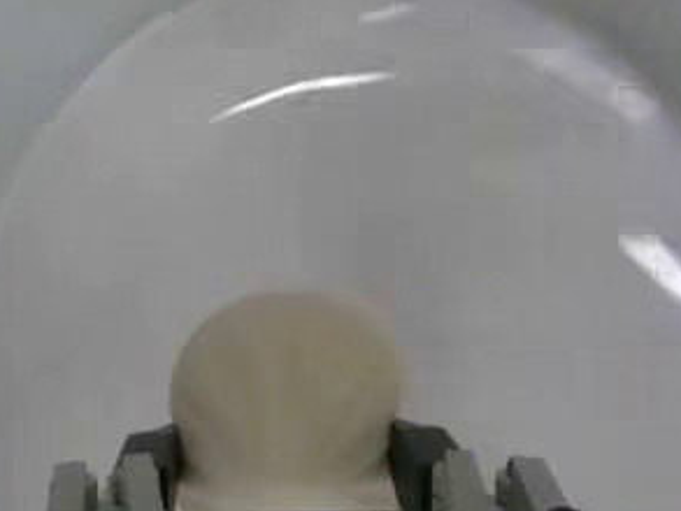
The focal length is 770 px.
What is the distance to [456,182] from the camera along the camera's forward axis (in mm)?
325

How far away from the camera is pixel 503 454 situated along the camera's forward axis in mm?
335

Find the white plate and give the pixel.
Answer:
[524, 198]

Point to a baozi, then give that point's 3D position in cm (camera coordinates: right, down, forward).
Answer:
[287, 365], at (-1.6, 3.1, 21.8)

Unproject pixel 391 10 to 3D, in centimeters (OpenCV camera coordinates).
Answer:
(1.9, -9.6, 30.6)

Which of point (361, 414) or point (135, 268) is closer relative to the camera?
point (361, 414)

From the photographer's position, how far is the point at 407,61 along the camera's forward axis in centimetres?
31.3

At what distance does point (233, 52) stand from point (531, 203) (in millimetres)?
137

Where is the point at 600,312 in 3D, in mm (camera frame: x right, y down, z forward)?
(109, 24, 338)

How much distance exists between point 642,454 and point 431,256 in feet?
0.42

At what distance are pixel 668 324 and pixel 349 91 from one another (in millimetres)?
167

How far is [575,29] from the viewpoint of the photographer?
31.5cm

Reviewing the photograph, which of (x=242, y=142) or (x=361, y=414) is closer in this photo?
(x=361, y=414)

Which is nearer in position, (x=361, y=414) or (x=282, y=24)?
(x=361, y=414)

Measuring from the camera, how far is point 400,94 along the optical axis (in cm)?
31.7

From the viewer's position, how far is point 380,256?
32.2 cm

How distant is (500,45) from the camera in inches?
12.40

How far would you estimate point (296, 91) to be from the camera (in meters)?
0.31

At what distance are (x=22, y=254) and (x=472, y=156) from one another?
0.19 metres
